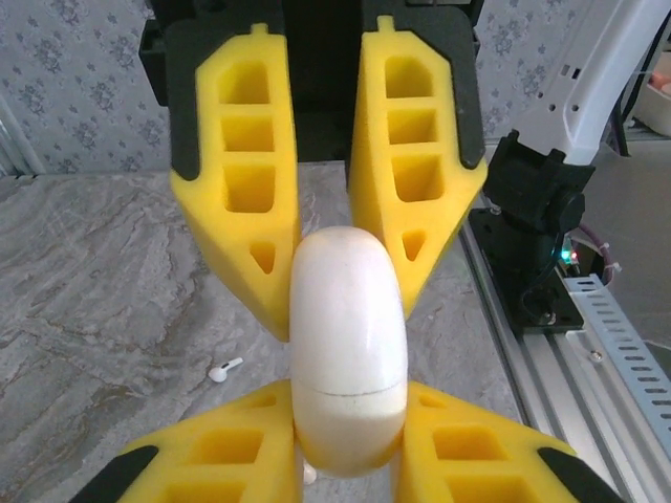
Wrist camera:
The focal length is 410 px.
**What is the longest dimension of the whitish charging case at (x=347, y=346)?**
Somewhere around 4.3 cm.

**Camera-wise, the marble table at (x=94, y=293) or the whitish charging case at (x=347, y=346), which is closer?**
The whitish charging case, I think.

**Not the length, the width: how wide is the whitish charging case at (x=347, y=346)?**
Something like 1.9 cm.

